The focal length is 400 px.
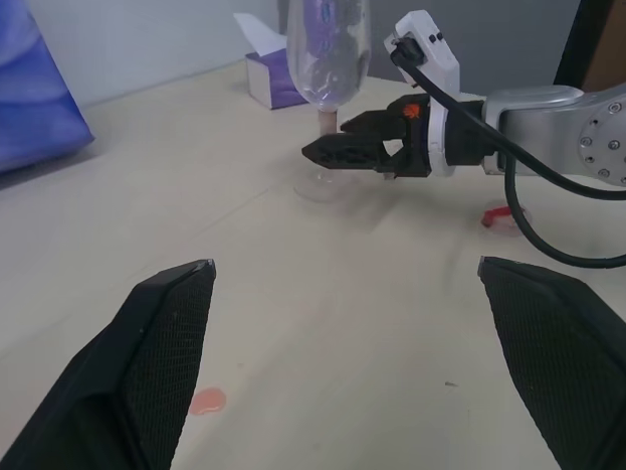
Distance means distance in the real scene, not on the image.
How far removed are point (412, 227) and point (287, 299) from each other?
13.1cm

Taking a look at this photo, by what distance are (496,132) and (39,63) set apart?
423 mm

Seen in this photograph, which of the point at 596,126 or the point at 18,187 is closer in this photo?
the point at 596,126

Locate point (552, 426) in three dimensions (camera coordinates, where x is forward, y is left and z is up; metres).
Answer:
(0.074, -0.045, -0.036)

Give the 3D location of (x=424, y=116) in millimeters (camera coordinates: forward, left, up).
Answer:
(281, -80, 84)

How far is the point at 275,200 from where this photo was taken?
1.224ft

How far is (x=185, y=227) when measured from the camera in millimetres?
338

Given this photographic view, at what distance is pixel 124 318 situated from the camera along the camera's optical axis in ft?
0.23

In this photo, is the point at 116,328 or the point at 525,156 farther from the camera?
the point at 525,156

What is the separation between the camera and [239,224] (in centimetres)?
34.1

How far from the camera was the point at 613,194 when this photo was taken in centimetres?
23.7

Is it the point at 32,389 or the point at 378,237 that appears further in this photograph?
the point at 378,237

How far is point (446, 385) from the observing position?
211mm

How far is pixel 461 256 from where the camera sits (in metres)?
0.30

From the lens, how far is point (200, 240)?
0.32 metres

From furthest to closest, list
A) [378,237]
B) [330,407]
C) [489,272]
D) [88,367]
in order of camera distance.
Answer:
1. [378,237]
2. [330,407]
3. [489,272]
4. [88,367]

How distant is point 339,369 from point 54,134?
0.38 meters

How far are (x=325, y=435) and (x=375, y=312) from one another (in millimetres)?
87

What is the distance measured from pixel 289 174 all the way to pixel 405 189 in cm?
11.8

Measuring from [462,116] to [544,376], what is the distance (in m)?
0.21

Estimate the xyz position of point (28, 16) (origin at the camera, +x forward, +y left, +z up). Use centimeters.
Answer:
(38.1, 27.3, 21.0)

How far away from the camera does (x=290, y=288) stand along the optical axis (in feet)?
0.91

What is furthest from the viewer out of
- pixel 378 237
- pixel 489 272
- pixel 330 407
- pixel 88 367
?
pixel 378 237
